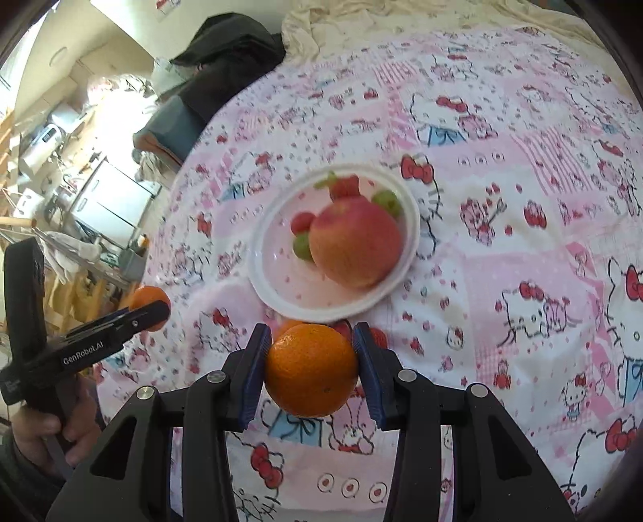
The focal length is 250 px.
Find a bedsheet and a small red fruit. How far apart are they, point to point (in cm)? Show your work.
Bedsheet: at (505, 202), depth ~ 18.2 cm
Small red fruit: at (302, 221), depth ~ 28.3 cm
Difference across the image ~ 20.1 cm
Depth difference = 28.3 - 18.2 = 10.1 cm
Straight-line distance = sqrt(difference across the image**2 + depth difference**2) = sqrt(20.1**2 + 10.1**2) = 22.5 cm
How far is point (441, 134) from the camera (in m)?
0.246
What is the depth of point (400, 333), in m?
0.195
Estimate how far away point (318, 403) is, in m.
0.092
